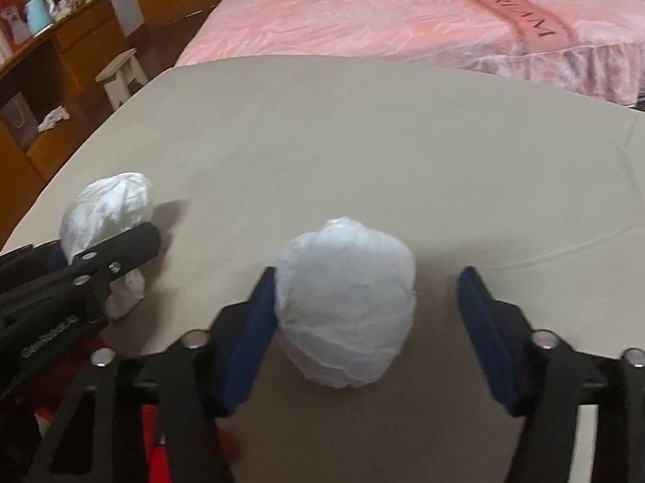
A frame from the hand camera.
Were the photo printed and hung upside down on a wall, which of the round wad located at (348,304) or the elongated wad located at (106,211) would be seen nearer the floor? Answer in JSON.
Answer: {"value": "the elongated wad"}
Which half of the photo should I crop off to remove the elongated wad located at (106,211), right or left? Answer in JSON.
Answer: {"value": "left"}
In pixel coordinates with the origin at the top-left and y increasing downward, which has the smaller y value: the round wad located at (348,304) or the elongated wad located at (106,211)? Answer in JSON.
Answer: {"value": "the elongated wad"}
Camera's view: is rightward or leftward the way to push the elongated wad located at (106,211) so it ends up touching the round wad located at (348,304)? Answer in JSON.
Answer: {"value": "rightward"}
